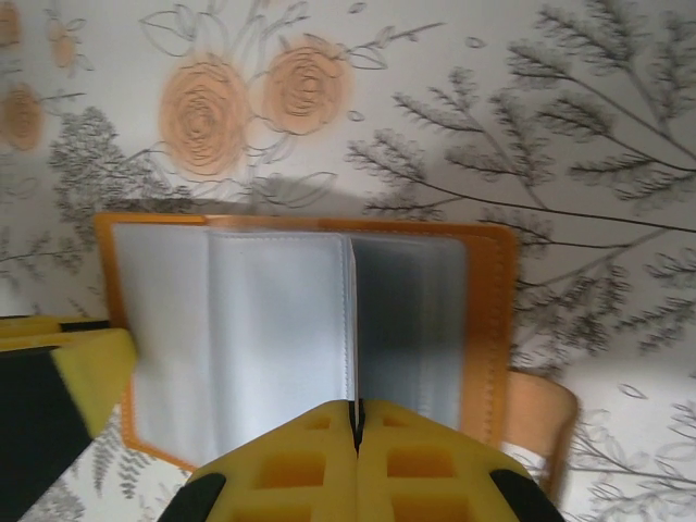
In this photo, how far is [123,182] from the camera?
0.558 ft

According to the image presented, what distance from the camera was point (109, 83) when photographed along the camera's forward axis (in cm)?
16.5

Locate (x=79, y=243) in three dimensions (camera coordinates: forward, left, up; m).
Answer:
(0.187, 0.121, 0.008)

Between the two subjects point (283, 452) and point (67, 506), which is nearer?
point (283, 452)

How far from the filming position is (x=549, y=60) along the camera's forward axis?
0.104 meters

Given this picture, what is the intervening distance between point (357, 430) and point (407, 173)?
0.074m

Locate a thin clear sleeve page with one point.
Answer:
[353,315]

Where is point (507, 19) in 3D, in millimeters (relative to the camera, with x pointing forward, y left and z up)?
(106, -39, 61)

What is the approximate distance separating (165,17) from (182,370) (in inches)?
5.13

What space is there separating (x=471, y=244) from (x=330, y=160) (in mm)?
50

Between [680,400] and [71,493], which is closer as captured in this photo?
[680,400]

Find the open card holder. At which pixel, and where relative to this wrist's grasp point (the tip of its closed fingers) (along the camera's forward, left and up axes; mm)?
(489, 315), offset (25, -37, 20)

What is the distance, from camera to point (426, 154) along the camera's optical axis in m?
0.120

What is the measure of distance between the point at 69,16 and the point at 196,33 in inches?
2.63

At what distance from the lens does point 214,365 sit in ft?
0.516

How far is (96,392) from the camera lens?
0.482 ft

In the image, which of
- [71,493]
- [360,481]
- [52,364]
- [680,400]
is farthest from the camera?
[71,493]

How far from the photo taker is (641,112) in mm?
98

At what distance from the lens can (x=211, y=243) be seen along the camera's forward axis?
14.9cm
